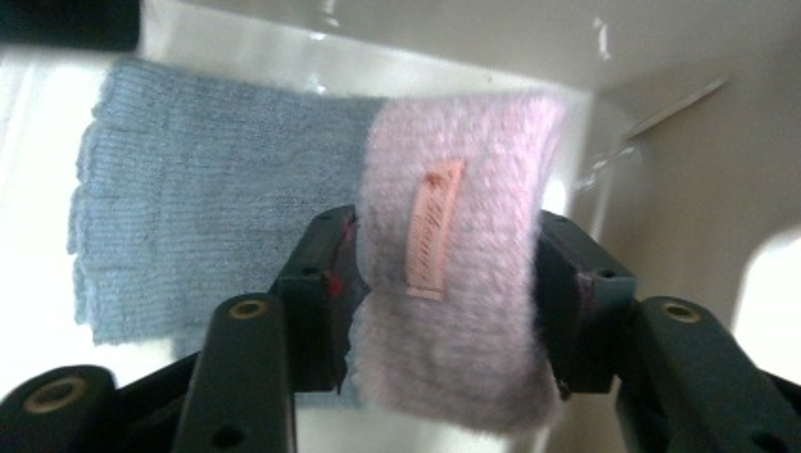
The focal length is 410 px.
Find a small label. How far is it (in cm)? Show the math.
Position in the image: (429, 231)
Endpoints: (420, 297), (441, 163)
Size in pixels = sqrt((441 - 420)^2 + (297 - 163)^2) = 136 px
Physical size: about 3.0 cm
Depth = focal length * physical size / size in pixels = 410 * 3.0 / 136 = 9.0 cm
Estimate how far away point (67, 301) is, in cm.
15.4
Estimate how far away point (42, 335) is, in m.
0.15
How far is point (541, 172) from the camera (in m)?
0.09
